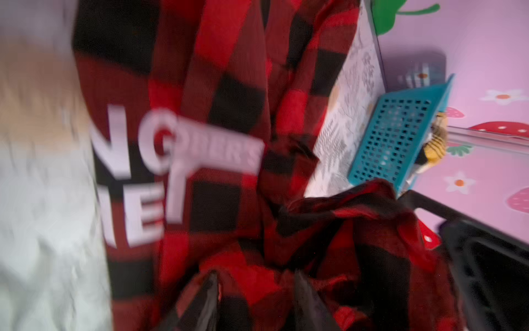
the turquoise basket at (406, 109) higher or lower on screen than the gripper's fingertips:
higher
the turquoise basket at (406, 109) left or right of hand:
right
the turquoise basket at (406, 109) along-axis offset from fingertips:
29 centimetres
